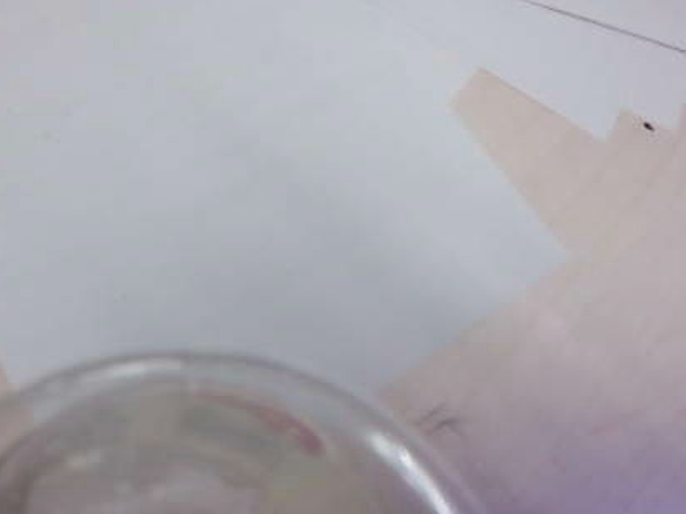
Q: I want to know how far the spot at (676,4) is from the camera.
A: about 38.7 centimetres
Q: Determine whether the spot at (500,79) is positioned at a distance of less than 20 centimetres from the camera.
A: no
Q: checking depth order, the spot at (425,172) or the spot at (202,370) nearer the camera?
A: the spot at (202,370)
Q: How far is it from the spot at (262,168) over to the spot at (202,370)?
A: about 8.6 centimetres
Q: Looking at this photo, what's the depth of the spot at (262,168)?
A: about 30.4 centimetres
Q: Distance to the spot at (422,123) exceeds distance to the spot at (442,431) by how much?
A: about 4.7 centimetres
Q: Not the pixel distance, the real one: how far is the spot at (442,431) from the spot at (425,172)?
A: about 10.7 centimetres
